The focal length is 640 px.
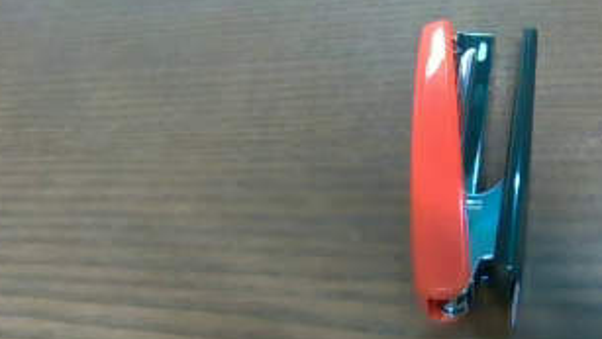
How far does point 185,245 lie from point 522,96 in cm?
12.2

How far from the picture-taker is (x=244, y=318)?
0.19 meters

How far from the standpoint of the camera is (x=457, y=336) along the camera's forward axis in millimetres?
174

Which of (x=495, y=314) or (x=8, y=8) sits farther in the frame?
(x=8, y=8)

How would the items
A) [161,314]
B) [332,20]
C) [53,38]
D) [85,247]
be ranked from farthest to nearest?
[53,38], [332,20], [85,247], [161,314]

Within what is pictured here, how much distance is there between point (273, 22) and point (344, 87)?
4.8 centimetres

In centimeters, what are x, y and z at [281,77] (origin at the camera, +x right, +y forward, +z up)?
(-0.6, 24.5, 3.4)

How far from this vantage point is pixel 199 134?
0.787 ft

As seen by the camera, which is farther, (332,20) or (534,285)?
(332,20)

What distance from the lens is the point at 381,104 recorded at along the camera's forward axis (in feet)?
0.74

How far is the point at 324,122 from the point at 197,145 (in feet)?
0.15

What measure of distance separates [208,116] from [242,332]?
87 mm

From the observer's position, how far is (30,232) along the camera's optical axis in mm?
234

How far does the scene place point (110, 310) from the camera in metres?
0.21

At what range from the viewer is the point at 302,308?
0.19 metres

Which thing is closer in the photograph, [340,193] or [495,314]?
[495,314]

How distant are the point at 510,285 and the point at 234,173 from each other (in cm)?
10.2

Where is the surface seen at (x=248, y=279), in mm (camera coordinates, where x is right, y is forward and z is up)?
(-16, 202, -35)

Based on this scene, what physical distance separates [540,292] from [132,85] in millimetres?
173

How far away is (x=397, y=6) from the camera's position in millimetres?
251

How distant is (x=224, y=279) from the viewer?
0.20m

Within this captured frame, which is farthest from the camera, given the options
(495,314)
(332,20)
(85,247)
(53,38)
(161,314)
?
(53,38)

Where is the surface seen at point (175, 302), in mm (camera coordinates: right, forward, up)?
(-39, 203, -42)
